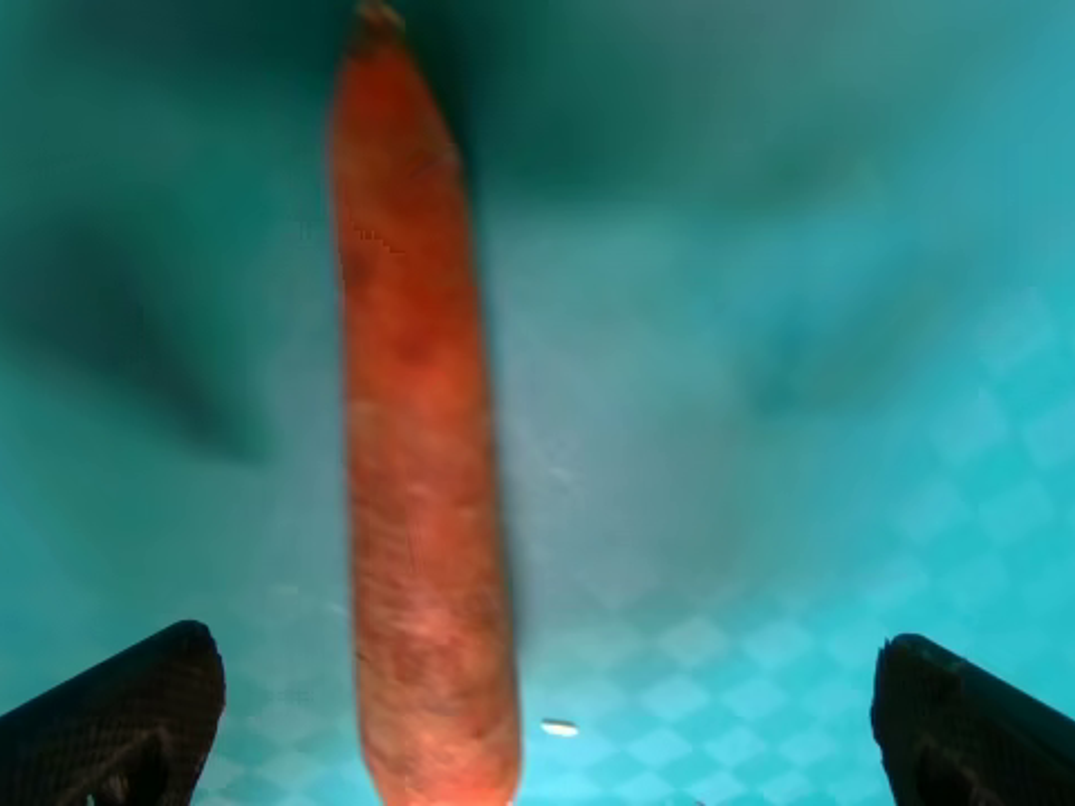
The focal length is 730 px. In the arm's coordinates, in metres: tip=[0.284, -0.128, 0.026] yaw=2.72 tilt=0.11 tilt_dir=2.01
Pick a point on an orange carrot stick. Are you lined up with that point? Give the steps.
Orange carrot stick: at (437, 690)
Where the gripper would land: (530, 510)
Error right in the image ≈ -0.016 m
Error up in the image ≈ -0.016 m
Image right, in the arm's axes = (cos(yaw), sin(yaw)) = (cos(2.72), sin(2.72)) = (-0.912, 0.409)
Image up, in the arm's axes = (-sin(yaw), cos(yaw)) = (-0.409, -0.912)
Move = error right × image right + error up × image up = -0.016 × (-0.912, 0.409) + (-0.016) × (-0.409, -0.912) = (0.021, 0.008) m
New position = tip + move = (0.284, -0.128) + (0.021, 0.008) = (0.305, -0.120) m
Length of the move = √(0.021² + 0.008²) = 0.022 m
Lined up (within 0.02 m)? 0.022 ≥ 0.02, so no
